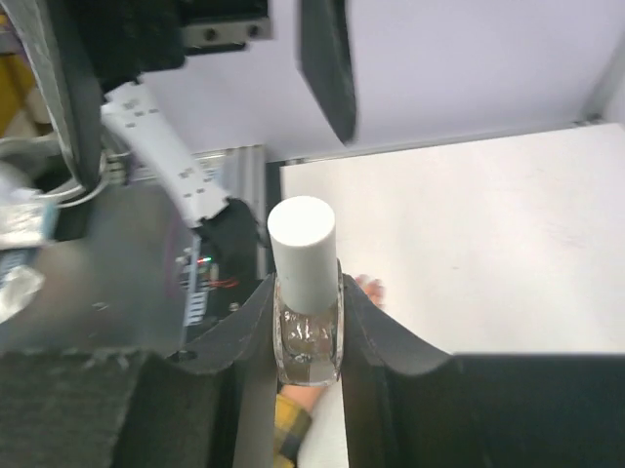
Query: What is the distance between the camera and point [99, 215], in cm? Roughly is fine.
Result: Relative to the camera, point [99, 215] sits at a depth of 75 cm.
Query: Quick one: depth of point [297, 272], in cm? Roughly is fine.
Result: The depth of point [297, 272] is 10 cm.
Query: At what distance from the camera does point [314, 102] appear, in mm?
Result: Point [314, 102] appears at a camera distance of 771 mm.
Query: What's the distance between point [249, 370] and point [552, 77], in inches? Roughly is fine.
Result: In the real scene, point [249, 370] and point [552, 77] are separated by 36 in, point to point.
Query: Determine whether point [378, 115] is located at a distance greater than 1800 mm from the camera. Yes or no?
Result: No
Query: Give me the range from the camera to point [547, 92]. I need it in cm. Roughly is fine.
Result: The range from the camera to point [547, 92] is 79 cm.
